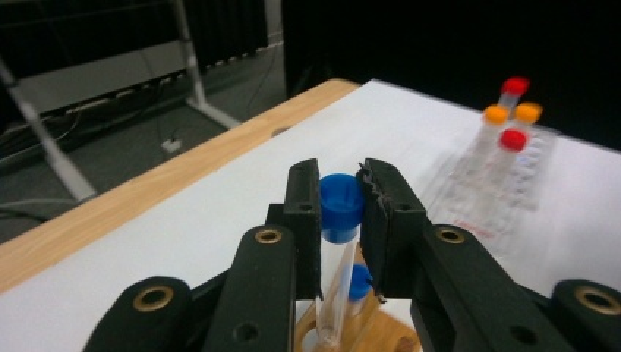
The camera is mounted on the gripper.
Euclidean distance point <47, 69> to the blue cap seen at <341, 204>: 6.0 feet
camera depth of the blue cap seen at <341, 204>: 0.3 feet
viewer distance to point <561, 101>: 2.7 feet
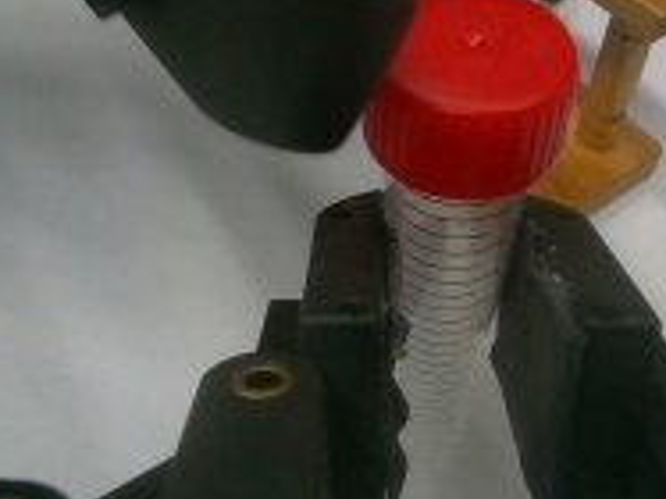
Euclidean distance point <169, 326> to point <368, 436>: 0.6 feet
camera depth of point <354, 144>: 0.9 feet
viewer distance to point <243, 454>: 0.2 feet
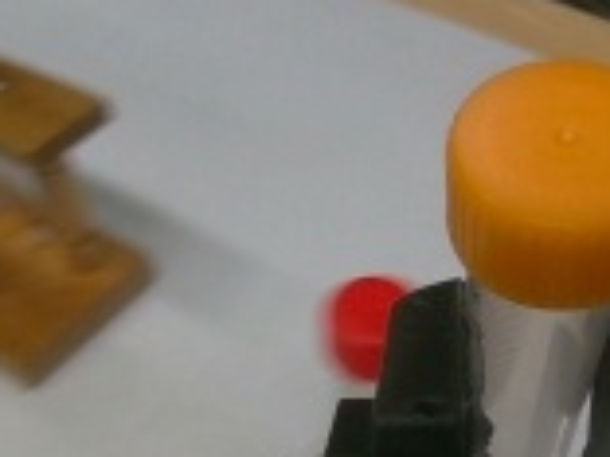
Euclidean distance point <13, 150> to the orange-capped tube seen at <565, 244>: 0.8 feet
camera depth of the orange-capped tube seen at <565, 244>: 0.2 feet
viewer distance to point <600, 13>: 5.7 feet
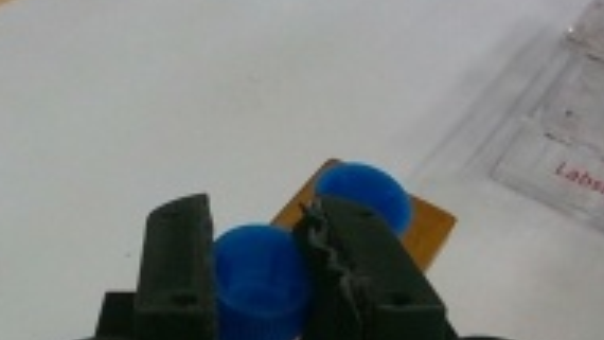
Euclidean distance point <430, 100> to point <141, 150>: 0.5 feet
camera depth of the blue cap seen at <259, 306>: 0.3 feet
viewer distance to point <141, 150>: 1.0 feet
